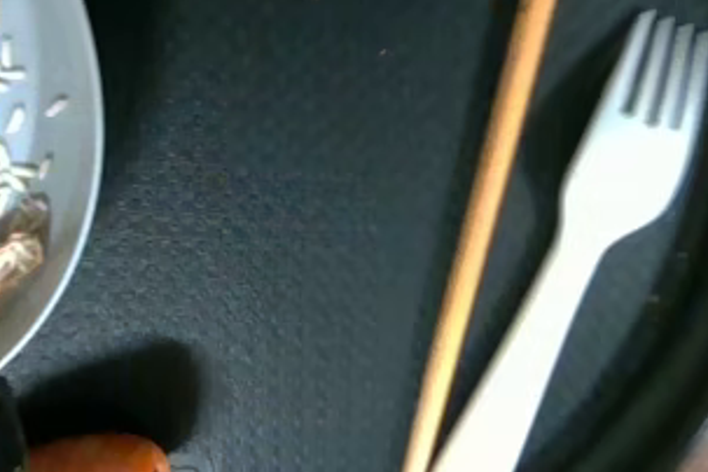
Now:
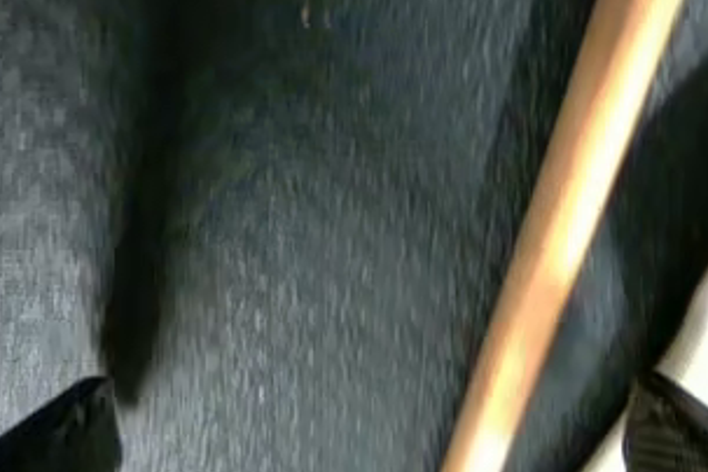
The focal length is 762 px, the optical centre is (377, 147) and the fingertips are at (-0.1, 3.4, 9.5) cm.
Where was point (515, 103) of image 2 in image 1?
[475, 100]
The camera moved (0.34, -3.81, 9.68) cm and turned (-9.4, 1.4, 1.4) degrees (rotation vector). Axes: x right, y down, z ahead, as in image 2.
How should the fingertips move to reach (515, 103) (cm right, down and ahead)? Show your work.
Match in image 1: (475, 100)
Lens distortion: small
Without the rotation = (475, 100) rotated by (9.4, -1.4, -1.4) degrees = (455, -30)
Parallax in y = -30 - 103 = -133 px
Pixels from centre = -30 - 147 = -177 px
Depth = (focal length · move down - pixels from centre · move ahead) / parallax = (762 · (-3.81) - (-177) · 9.68) / (-133) = (-2903.22 - (-1713.36)) / (-133) = -1189.86 / (-133) = 8.9 cm
Right of the camera = (x - centre x) · depth / focal length = (515 - 377) · 8.9 / 762 = 1.6 cm
Down from the camera = (y - centre y) · depth / focal length = (103 - 147) · 8.9 / 762 = -0.5 cm
From the fingertips = (right, down, depth) - fingertips = (1.6, -0.5, 8.9) - (-0.1, 3.4, 9.5) = (1.7, -3.9, -0.6) cm
Between the fingers? no
